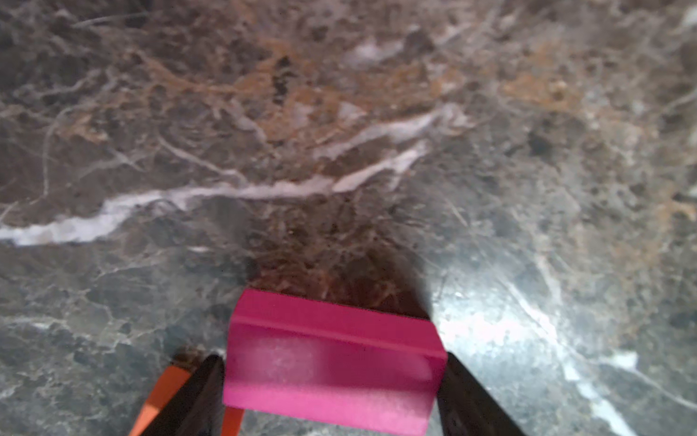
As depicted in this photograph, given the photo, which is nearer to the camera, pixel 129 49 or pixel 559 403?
pixel 129 49

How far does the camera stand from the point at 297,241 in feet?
0.311

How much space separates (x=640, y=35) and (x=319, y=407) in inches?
4.86

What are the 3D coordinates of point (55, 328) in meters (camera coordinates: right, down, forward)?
(-0.099, 0.035, 0.103)

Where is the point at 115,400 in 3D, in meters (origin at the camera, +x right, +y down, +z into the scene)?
(-0.083, 0.061, 0.113)

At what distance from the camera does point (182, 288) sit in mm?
99

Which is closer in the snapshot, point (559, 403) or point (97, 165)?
point (97, 165)

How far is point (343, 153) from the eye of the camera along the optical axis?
0.285 ft

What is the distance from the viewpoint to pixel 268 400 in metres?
0.093

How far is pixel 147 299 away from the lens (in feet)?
0.328

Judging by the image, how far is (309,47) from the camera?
7.8 cm

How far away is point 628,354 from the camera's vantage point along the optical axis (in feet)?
0.362

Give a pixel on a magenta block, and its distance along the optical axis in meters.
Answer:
(333, 371), 0.091 meters

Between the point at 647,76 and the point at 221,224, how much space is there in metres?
0.119

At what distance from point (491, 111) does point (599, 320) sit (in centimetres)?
7.1

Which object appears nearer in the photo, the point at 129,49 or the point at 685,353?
the point at 129,49

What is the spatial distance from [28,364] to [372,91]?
0.145m

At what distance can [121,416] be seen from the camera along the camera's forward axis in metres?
0.115
